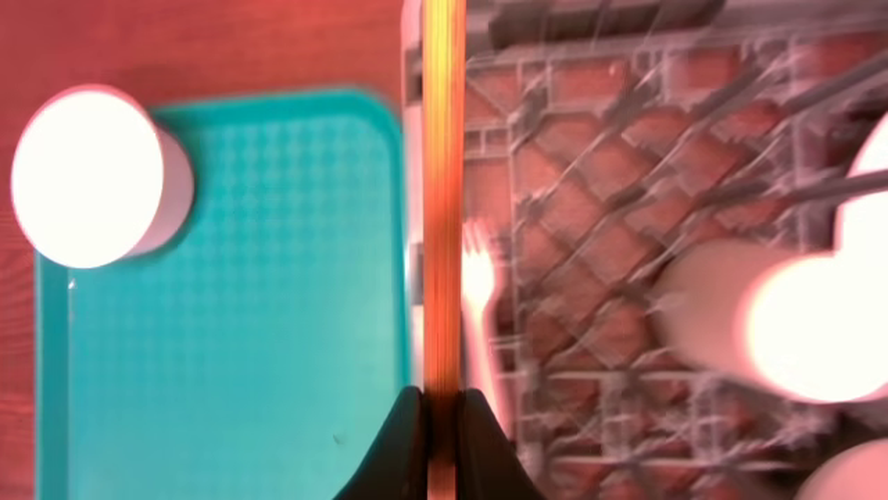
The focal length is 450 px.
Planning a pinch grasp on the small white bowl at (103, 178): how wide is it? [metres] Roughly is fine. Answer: ~0.12m.
